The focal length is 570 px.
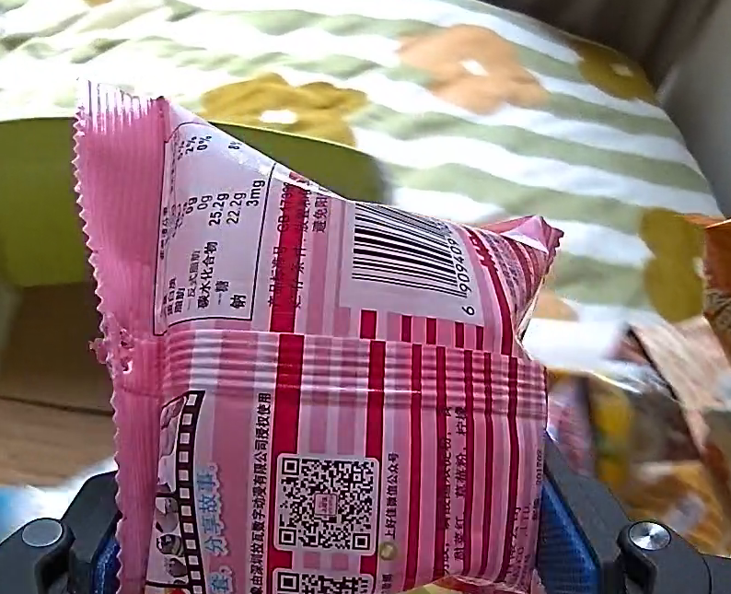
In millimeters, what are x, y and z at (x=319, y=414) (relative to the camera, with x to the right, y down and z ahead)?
(-7, 17, 82)

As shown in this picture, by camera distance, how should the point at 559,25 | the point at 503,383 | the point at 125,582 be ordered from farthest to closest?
the point at 559,25 > the point at 503,383 > the point at 125,582

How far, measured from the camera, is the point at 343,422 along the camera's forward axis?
8.3cm

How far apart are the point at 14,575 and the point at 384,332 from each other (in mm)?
67

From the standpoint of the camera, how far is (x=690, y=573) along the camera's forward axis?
6.4 centimetres

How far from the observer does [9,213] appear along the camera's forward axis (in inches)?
11.64

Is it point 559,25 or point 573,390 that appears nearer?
point 573,390

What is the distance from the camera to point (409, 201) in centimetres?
75.0

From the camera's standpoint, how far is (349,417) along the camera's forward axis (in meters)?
0.08

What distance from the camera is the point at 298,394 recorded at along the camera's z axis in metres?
0.08

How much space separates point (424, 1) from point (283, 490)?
119.5cm

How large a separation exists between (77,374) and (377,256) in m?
0.29

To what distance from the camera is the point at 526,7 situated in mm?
1221

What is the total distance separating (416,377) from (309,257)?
25 mm

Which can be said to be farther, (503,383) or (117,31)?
(117,31)

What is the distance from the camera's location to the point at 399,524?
3.22 inches

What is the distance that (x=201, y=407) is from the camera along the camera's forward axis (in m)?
0.08

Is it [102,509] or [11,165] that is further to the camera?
[11,165]

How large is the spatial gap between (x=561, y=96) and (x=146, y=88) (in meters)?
0.76

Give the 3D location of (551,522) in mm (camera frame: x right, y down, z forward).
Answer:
(32, 38, 87)

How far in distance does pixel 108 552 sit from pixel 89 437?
0.840 feet

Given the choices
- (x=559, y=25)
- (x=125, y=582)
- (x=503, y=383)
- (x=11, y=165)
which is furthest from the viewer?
(x=559, y=25)

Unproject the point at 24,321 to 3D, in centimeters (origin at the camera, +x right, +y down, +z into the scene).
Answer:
(-22.2, 1.7, 32.1)
